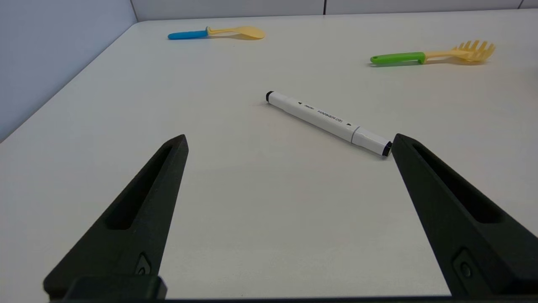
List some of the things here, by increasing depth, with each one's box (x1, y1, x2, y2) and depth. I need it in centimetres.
1. white marker pen: [266, 91, 392, 157]; 26.3 cm
2. green yellow toy fork: [370, 40, 496, 64]; 39.7 cm

